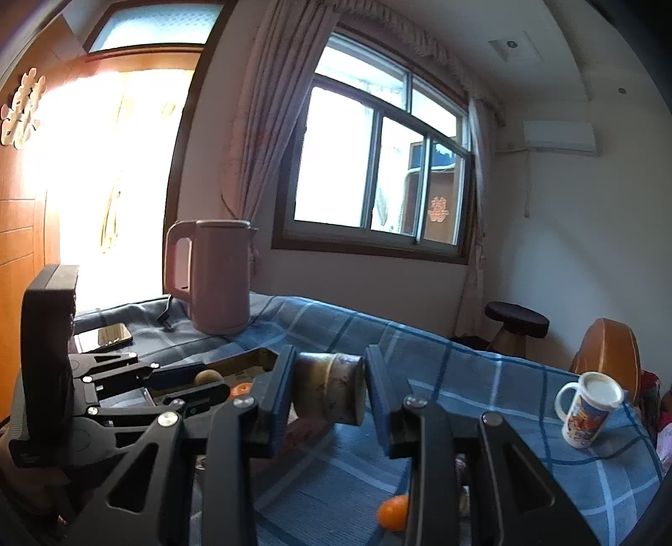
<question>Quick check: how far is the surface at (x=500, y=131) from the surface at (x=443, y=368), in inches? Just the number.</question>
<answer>113.9</answer>
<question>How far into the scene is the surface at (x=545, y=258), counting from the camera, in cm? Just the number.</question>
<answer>173.9</answer>
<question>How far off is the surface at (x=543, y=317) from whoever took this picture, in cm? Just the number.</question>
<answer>158.8</answer>
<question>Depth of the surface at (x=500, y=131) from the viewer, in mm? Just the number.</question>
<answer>1915</answer>
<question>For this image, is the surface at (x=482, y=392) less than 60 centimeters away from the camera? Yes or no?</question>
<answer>yes</answer>
